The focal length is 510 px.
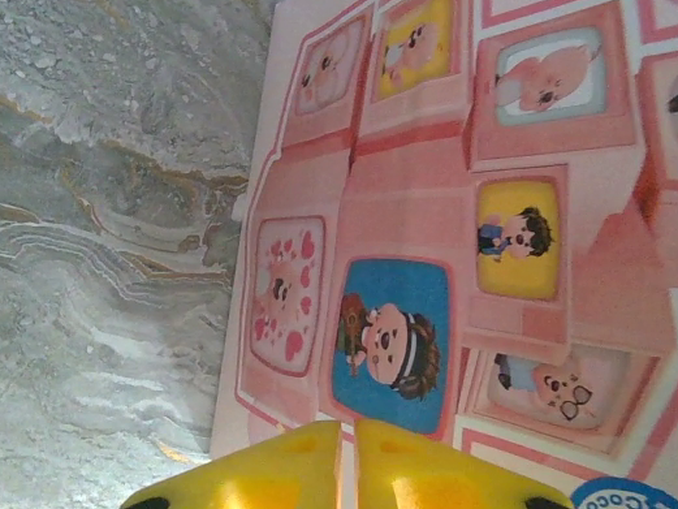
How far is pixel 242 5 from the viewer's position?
22.5 centimetres

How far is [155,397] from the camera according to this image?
0.694 feet

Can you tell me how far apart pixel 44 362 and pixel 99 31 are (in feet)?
0.413

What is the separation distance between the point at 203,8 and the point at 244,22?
0.019m

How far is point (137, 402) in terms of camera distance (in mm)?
207

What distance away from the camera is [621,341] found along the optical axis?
9.3 centimetres

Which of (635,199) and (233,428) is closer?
(635,199)

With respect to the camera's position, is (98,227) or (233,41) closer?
(98,227)

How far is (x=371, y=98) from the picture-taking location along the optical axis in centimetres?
16.6

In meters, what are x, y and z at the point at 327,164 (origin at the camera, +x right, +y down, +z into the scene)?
(-0.004, -0.032, 0.180)

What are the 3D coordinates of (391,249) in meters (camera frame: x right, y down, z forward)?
(0.015, -0.002, 0.149)

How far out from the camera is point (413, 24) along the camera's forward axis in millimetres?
153

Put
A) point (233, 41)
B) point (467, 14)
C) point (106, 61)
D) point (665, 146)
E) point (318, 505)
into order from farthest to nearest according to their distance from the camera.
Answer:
1. point (233, 41)
2. point (106, 61)
3. point (467, 14)
4. point (665, 146)
5. point (318, 505)

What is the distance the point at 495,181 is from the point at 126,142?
14.7cm

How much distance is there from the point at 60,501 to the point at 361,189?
0.165m

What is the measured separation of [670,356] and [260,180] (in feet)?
0.557

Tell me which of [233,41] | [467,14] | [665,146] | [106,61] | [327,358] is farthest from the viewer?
[233,41]

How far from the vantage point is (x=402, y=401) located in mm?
138

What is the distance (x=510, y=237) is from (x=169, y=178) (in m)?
0.147

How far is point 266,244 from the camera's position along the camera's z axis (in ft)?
0.684

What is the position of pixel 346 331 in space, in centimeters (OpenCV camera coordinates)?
(0.2, 2.4, 15.8)

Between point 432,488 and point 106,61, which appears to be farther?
point 106,61

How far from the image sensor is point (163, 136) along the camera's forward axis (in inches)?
8.20
